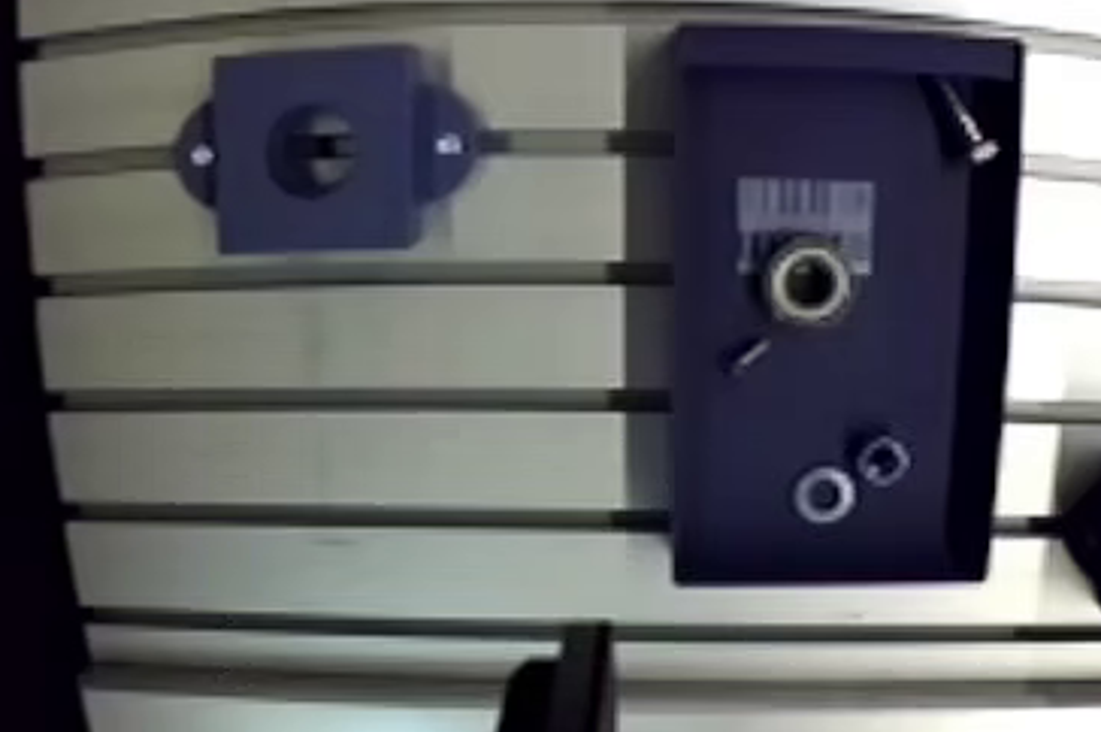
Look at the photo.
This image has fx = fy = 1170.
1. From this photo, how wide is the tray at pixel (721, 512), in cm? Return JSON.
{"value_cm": 12.6}
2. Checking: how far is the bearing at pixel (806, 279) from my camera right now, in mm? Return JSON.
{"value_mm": 428}
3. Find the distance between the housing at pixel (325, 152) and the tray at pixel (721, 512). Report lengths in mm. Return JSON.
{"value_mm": 210}
